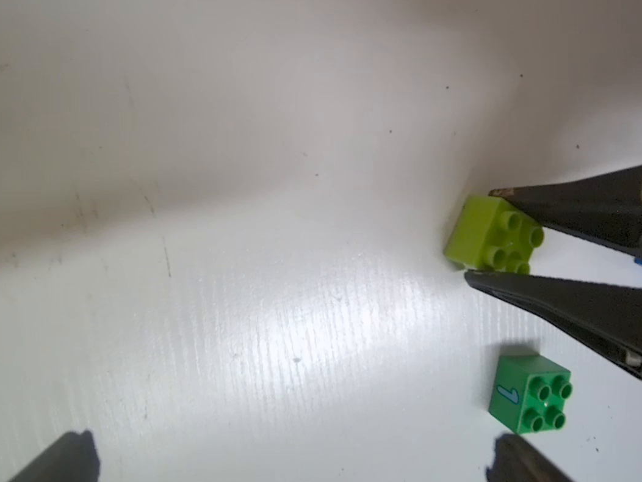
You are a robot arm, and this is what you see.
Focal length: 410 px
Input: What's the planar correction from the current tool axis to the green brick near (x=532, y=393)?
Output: Go 4.9 inches to the right and 3.1 inches down.
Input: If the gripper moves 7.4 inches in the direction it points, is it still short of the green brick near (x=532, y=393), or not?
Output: no
